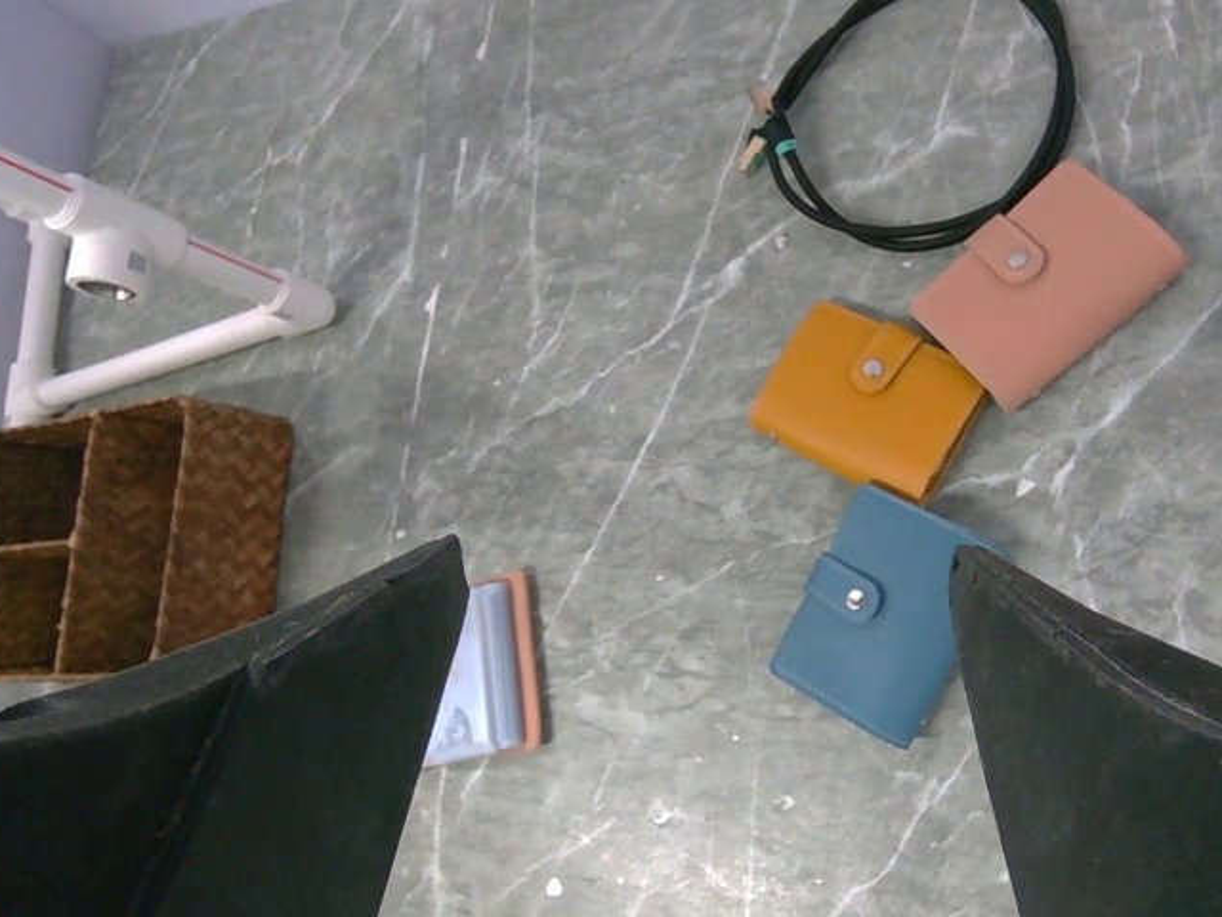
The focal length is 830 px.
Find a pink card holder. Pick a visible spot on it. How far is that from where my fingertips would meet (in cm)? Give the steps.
Where the fingertips would meet: at (702, 559), depth: about 14.9 cm
Pink card holder: at (1066, 262), depth: about 38.6 cm
Forward = object depth - fingertip depth = 38.6 - 14.9 = 23.7 cm
Right of the fingertips: about 16.1 cm
Down from the fingertips: about -10.8 cm
Distance = sqrt(forward^2 + right^2 + down^2) = sqrt(23.7^2 + 16.1^2 + (-10.8)^2) = 30.6 cm
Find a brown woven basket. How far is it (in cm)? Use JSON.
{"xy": [121, 554], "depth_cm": 60.0}
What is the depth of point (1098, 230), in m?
0.382
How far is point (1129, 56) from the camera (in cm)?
41.4
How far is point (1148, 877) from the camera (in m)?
0.077
